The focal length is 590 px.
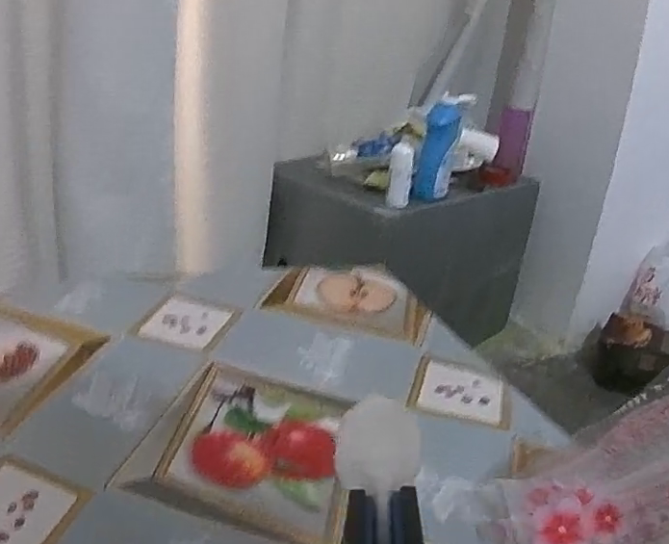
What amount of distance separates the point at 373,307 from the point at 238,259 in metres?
0.70

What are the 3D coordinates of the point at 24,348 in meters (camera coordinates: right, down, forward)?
(-0.228, 0.048, 0.391)

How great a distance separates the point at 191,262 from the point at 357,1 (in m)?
0.64

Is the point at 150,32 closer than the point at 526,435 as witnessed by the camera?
No

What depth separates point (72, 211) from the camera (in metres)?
1.00

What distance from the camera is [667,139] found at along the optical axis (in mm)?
1303

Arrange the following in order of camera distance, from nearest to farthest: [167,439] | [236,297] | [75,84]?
[167,439]
[236,297]
[75,84]

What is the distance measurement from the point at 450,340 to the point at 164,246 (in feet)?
2.55

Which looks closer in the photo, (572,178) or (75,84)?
(75,84)

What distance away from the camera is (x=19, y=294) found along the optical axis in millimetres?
462

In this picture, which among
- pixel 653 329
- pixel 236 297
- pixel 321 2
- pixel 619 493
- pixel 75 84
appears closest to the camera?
pixel 619 493

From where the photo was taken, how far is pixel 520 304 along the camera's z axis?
1508 millimetres

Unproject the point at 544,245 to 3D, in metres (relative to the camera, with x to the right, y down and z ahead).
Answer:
(0.525, -0.078, 1.432)

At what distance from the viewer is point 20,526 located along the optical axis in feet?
0.81

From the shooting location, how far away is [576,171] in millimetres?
1327

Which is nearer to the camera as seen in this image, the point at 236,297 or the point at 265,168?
the point at 236,297

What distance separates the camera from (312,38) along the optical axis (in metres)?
1.12

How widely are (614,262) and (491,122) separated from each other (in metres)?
0.47

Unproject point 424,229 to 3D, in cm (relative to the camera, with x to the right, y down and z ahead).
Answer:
(15.5, -7.5, 102.6)

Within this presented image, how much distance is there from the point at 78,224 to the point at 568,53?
1.15m

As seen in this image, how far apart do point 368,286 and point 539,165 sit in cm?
106.3

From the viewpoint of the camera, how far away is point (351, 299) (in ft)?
1.60

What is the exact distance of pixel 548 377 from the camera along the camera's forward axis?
4.205 feet
